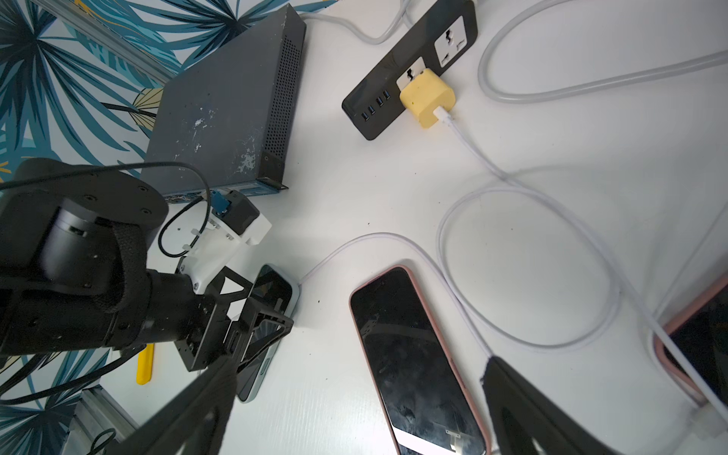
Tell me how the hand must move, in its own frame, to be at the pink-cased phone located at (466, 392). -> It's 0.083 m to the right, 0.110 m down and 0.061 m forward.
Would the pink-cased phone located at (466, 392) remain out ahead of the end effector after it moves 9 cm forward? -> Nope.
